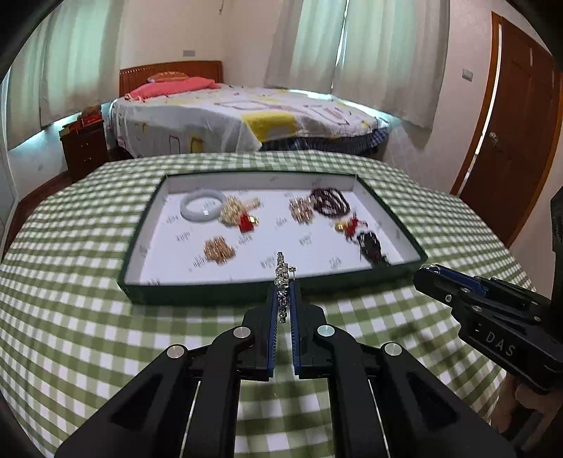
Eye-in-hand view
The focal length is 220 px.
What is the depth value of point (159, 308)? The camera is 0.170 m from point (159, 308).
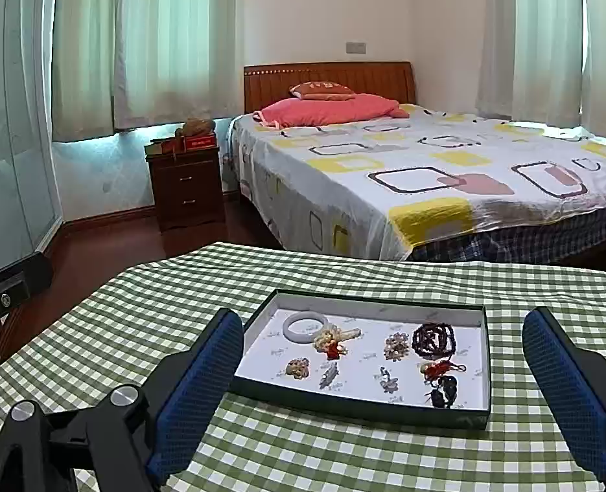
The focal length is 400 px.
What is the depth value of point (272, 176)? The camera is 1.658 m from point (272, 176).
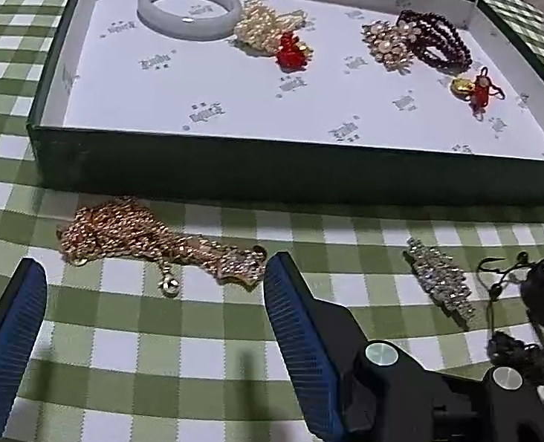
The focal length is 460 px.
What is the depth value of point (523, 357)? The camera is 0.172 m from point (523, 357).
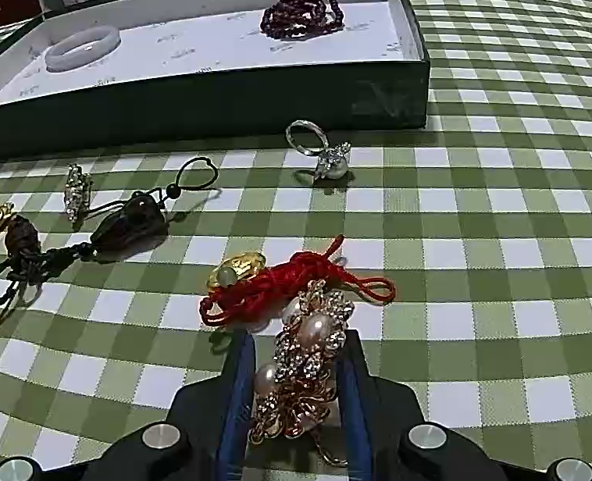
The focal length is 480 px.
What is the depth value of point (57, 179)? The camera is 0.228 m from point (57, 179).
